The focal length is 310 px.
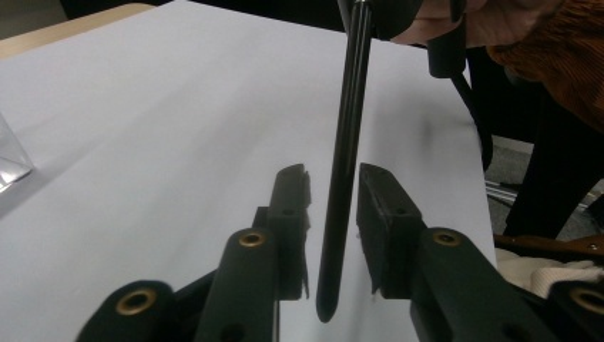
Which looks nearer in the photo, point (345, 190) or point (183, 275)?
point (345, 190)

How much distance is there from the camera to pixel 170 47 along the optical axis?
39.3 cm

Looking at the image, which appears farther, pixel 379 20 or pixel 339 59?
pixel 339 59

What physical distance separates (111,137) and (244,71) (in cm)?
16.8

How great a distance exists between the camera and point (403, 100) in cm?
35.2

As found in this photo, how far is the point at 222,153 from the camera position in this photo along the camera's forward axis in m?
0.253

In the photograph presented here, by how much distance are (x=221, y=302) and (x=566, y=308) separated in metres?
0.062

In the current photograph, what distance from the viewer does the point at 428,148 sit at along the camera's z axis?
0.942 ft

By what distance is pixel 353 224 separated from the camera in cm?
21.3

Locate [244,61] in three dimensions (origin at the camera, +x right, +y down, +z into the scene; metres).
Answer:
(-0.072, -0.136, 0.384)

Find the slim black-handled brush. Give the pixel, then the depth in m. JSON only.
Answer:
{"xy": [344, 163], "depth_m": 0.089}

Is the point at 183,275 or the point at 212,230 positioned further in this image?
the point at 212,230

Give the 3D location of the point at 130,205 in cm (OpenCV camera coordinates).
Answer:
(-11.4, 2.3, 20.4)

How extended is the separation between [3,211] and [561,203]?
1.931ft

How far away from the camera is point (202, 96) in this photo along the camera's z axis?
31.6 centimetres

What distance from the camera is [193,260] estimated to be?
18.0cm

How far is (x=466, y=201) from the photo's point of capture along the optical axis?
0.787ft

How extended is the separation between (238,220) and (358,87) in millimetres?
144
